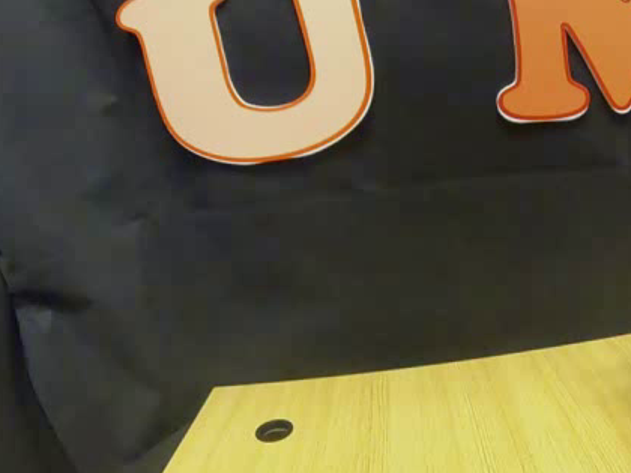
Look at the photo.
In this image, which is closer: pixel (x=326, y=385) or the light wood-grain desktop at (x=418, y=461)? the light wood-grain desktop at (x=418, y=461)
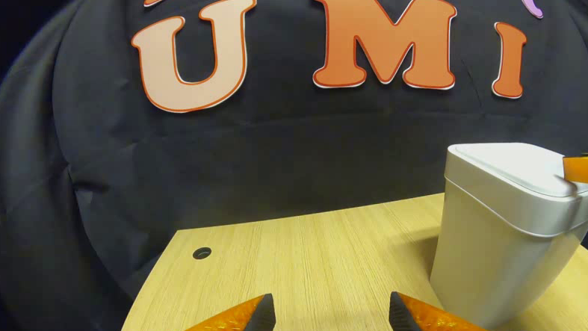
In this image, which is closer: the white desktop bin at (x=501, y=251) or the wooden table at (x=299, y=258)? the white desktop bin
